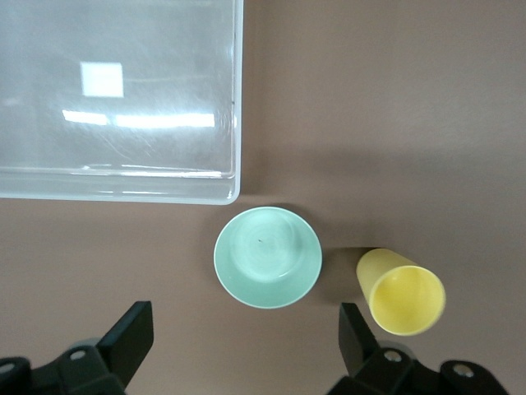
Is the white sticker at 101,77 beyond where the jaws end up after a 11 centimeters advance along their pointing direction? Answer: Yes.
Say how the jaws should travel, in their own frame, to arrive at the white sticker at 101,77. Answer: 6.9 inches left; 7.2 inches up; 8.2 inches forward.
